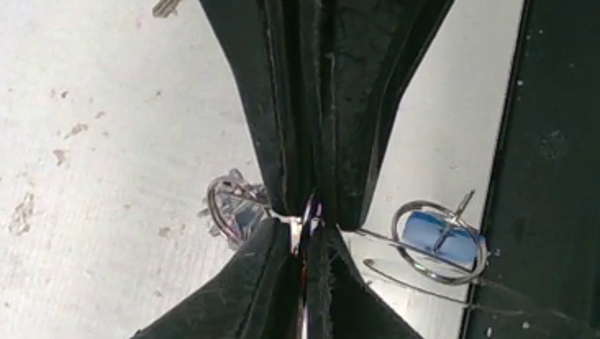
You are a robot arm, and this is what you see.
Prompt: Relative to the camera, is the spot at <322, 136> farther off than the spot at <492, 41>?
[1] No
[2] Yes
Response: 1

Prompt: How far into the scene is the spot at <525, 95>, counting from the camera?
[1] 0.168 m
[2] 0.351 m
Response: 2

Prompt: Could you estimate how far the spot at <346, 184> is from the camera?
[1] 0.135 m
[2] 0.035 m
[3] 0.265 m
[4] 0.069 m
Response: 1

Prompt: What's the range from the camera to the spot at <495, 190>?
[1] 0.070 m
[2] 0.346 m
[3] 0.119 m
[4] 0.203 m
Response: 2

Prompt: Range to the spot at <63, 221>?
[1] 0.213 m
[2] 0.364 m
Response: 2

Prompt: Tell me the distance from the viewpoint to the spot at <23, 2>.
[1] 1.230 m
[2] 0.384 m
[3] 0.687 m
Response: 2

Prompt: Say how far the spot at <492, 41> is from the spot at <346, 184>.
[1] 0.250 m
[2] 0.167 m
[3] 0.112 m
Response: 1

